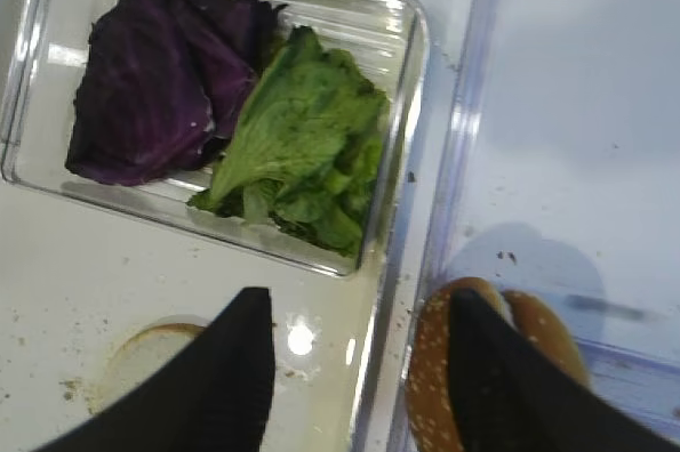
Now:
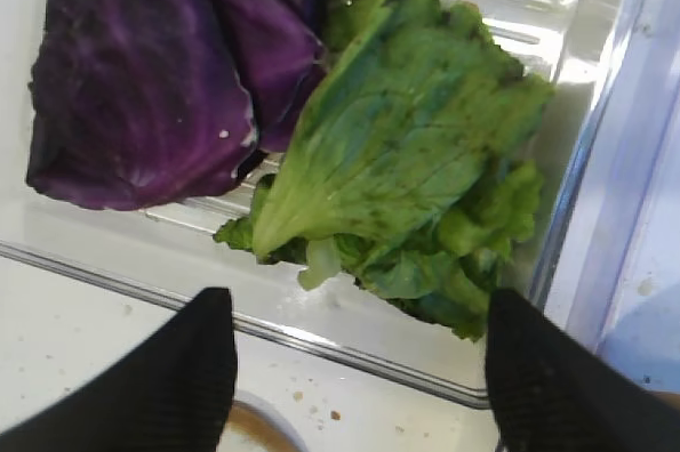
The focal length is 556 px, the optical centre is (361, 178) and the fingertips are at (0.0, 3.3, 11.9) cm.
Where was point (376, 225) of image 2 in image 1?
[283, 173]
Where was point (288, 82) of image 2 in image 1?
[232, 92]
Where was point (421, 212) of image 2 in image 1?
[310, 166]
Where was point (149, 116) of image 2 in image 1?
[149, 114]
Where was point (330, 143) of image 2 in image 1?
[258, 129]
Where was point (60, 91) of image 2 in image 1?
[94, 102]
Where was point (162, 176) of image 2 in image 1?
[155, 153]
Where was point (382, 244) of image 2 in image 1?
[286, 184]
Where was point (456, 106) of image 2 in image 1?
[333, 107]
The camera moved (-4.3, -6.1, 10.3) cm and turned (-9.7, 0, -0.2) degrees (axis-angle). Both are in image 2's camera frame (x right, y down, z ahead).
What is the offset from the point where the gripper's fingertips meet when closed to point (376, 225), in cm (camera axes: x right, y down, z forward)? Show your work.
In image 1: (283, 173)
Lens distortion: small
With the camera's turn undone = (283, 173) rotated by (9.7, 0, 0.2) degrees = (282, 78)
Shift in y = 78 - 225 = -147 px
Pixels from centre = 78 - 178 = -100 px
Depth = (focal length × move down - pixels from centre × move ahead) / shift = (556 × (-6.1) - (-100) × 10.3) / (-147) = (-3391.6 - (-1030)) / (-147) = -2361.6 / (-147) = 16.1 cm
Right of the camera = (x - centre x) × depth / focal length = (376 - 361) × 16.1 / 556 = 0.4 cm
Down from the camera = (y - centre y) × depth / focal length = (225 - 178) × 16.1 / 556 = 1.4 cm
Offset = (right, down, depth) - fingertips = (0.4, 1.4, 16.1) - (0.0, 3.3, 11.9) = (0.4, -1.9, 4.2) cm
Would the fingertips close on that exact spot? no
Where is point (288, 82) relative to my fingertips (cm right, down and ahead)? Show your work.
In image 1: (232, 92)
Lens distortion: small
With the camera's turn undone = (232, 92) rotated by (9.7, 0, 0.2) degrees = (227, -8)
Shift in y = -8 - 82 = -90 px
Pixels from centre = -8 - 178 = -186 px
Depth = (focal length × move down - pixels from centre × move ahead) / shift = (556 × (-6.1) - (-186) × 10.3) / (-90) = (-3391.6 - (-1915.8)) / (-90) = -1475.8 / (-90) = 16.4 cm
Right of the camera = (x - centre x) × depth / focal length = (288 - 361) × 16.4 / 556 = -2.2 cm
Down from the camera = (y - centre y) × depth / focal length = (82 - 178) × 16.4 / 556 = -2.8 cm
Offset = (right, down, depth) - fingertips = (-2.2, -2.8, 16.4) - (0.0, 3.3, 11.9) = (-2.2, -6.1, 4.5) cm
Would the fingertips close on that exact spot? no
